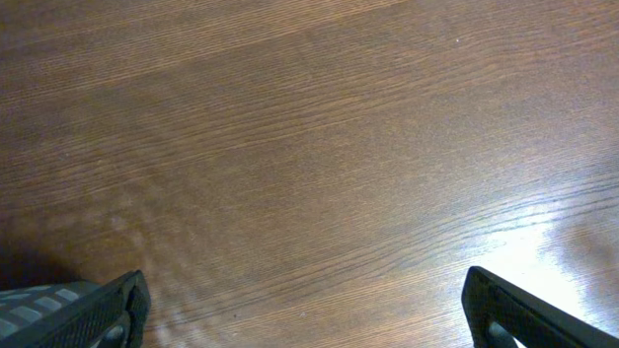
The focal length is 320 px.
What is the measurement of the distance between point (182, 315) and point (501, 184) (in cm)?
37.3

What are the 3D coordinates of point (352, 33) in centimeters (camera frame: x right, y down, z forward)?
(4.6, -14.8, 33.6)

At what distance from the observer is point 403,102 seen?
0.339 metres

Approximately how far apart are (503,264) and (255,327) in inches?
10.97

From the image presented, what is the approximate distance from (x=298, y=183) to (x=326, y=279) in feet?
0.353

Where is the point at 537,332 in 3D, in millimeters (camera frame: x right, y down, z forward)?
(48, 34, 68)

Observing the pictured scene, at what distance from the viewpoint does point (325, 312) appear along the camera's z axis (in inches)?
13.65

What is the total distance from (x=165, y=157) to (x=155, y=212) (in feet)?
0.198

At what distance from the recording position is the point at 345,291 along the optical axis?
0.346 metres

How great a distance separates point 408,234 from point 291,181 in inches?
5.39

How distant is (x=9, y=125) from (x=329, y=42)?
35.2 centimetres

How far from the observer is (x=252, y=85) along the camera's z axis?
0.337 metres

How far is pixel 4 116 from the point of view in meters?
0.338

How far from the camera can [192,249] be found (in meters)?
0.344

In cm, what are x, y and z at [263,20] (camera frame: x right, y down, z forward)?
(-4.9, -16.2, 33.5)

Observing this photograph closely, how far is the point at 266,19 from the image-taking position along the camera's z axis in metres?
0.335

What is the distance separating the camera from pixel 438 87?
0.339 metres

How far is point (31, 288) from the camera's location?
323 millimetres
